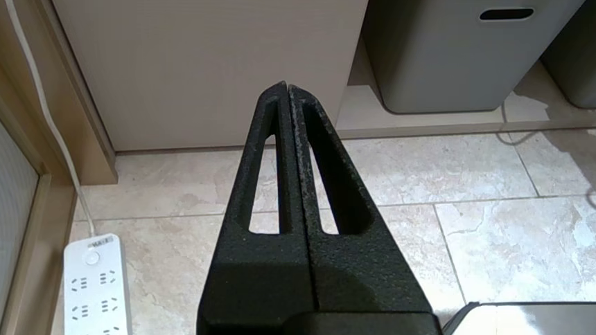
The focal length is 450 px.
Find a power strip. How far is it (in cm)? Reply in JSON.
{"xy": [95, 284], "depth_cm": 68.7}
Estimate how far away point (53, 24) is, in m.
0.546
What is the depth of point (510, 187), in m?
0.817
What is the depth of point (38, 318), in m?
0.646
